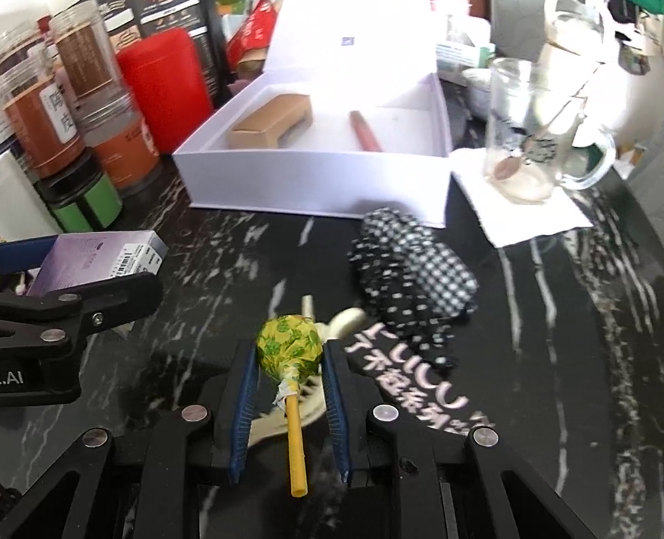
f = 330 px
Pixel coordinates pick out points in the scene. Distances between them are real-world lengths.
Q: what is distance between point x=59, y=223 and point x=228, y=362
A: 0.250m.
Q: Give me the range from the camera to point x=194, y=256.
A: 0.244m.
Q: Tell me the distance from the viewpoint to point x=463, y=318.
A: 0.192m.
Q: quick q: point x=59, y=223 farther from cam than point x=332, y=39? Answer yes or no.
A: No.
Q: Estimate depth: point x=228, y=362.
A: 0.184m.
